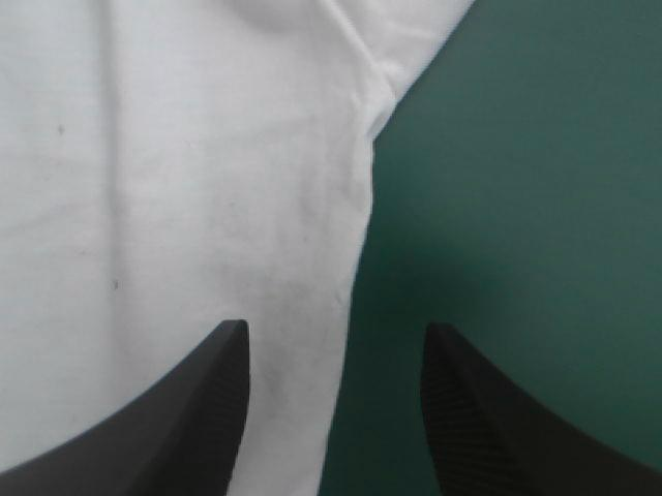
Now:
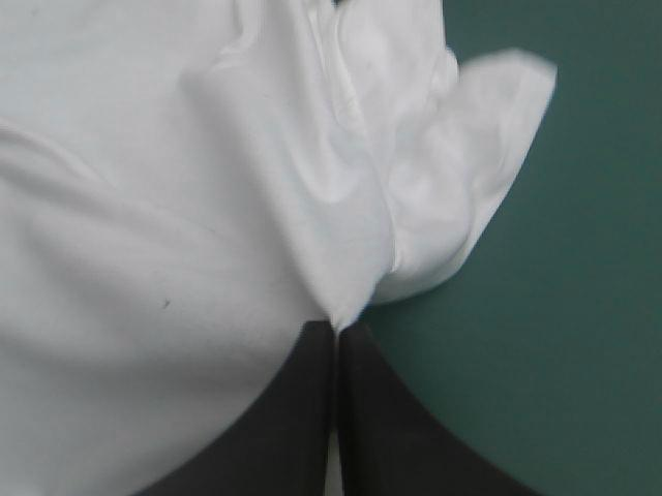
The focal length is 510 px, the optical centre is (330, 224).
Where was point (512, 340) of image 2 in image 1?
[510, 153]
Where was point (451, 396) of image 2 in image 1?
[420, 253]
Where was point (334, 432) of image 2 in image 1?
on the gripper
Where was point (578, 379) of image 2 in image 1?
[616, 197]
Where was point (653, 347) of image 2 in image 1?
out of view
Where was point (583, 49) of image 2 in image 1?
out of view
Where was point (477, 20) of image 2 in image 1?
out of view
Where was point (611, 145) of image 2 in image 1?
out of view
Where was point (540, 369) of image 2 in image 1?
[555, 191]
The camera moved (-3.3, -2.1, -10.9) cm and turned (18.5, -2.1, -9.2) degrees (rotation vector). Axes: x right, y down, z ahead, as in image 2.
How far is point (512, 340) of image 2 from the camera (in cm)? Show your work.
In image 1: (510, 153)
Lens distortion: small
Corrected for the turn = (510, 153) rotated by (-18.5, 2.1, 9.2) degrees = (530, 351)
Shift in x = 530 - 512 = 18 px
Pixels from centre = 530 - 330 = 200 px
Depth = (focal length · move right - pixels from centre · move ahead) / shift = (510 · (-3.3) - 200 · (-10.9)) / 18 = (-1683 - (-2180)) / 18 = 497 / 18 = 27.6 cm
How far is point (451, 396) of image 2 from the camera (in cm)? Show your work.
In image 1: (420, 253)
Lens distortion: small
Corrected for the turn = (420, 253) rotated by (-18.5, 2.1, 9.2) degrees = (427, 445)
Shift in y = 445 - 396 = 49 px
Pixels from centre = 445 - 224 = 221 px
Depth = (focal length · move down - pixels from centre · move ahead) / shift = (510 · (-2.1) - 221 · (-10.9)) / 49 = (-1071 - (-2408.9)) / 49 = 1337.9 / 49 = 27.3 cm
